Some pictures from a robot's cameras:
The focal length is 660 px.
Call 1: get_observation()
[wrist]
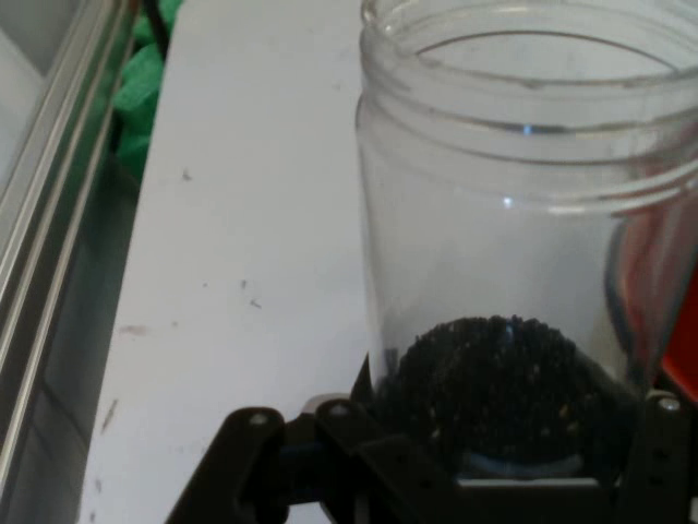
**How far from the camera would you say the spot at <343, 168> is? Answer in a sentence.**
Its depth is about 40.8 cm.

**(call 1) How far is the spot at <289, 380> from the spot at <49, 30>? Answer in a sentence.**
That's roughly 69.3 cm.

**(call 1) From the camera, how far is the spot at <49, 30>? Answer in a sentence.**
I'd estimate 82.0 cm.

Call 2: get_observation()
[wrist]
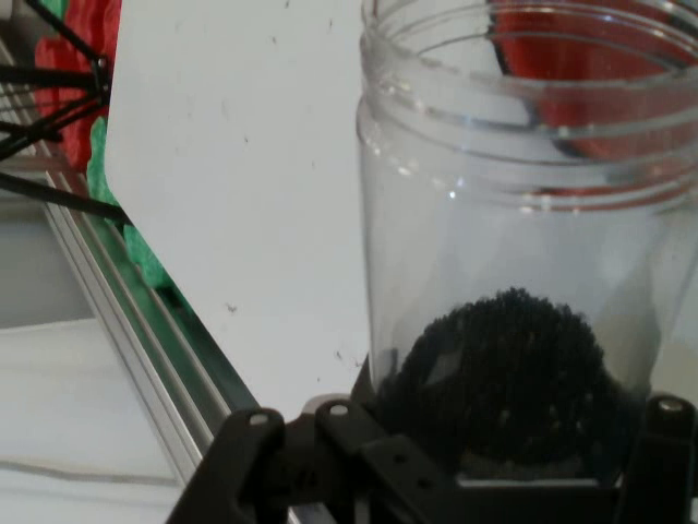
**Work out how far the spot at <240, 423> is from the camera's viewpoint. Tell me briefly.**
Somewhere near 13.5 cm.

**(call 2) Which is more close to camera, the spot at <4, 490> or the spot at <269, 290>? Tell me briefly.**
Going with the spot at <269, 290>.

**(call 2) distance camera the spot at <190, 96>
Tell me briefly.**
Around 52.4 cm.

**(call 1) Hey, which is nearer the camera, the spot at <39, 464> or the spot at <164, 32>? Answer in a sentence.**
The nearer one is the spot at <39, 464>.

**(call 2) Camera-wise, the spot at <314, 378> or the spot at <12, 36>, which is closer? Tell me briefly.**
the spot at <314, 378>

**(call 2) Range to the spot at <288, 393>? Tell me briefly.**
Maybe 43.6 cm.

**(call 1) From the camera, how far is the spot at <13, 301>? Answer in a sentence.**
It's roughly 52.3 cm from the lens.

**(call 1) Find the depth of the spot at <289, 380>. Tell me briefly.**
Estimated at 32.4 cm.

